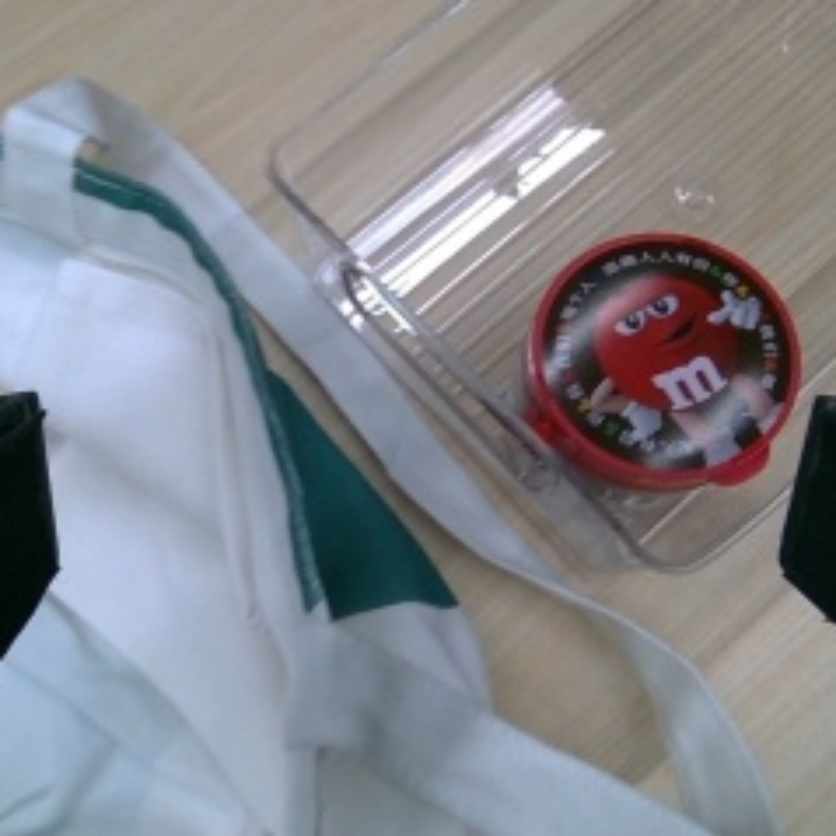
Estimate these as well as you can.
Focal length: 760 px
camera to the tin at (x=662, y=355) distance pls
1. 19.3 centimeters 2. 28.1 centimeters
1
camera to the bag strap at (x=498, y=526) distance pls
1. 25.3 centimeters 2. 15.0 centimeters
1
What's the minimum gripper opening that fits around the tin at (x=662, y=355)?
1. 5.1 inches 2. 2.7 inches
2
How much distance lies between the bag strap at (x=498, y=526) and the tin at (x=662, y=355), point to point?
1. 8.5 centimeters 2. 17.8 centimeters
1
